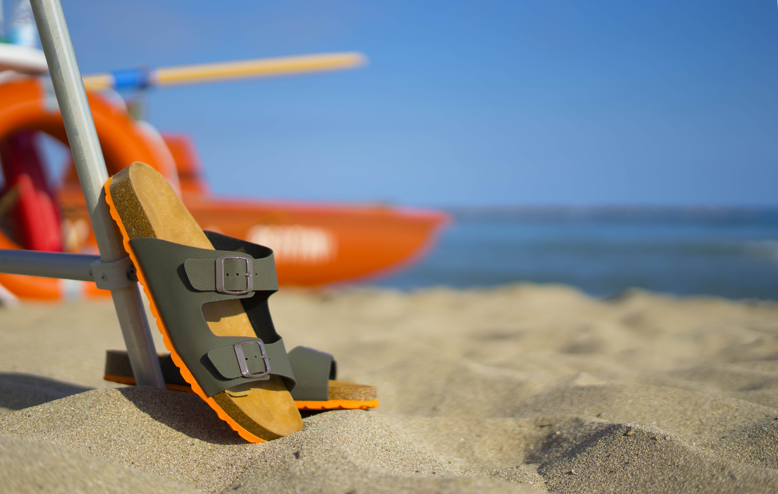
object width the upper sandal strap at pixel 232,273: 3.5 cm.
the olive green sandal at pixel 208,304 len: 25.6 cm.
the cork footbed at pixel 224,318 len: 26.0 cm.
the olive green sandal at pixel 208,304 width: 10.7 cm.
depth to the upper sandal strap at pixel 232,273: 51.9 cm.
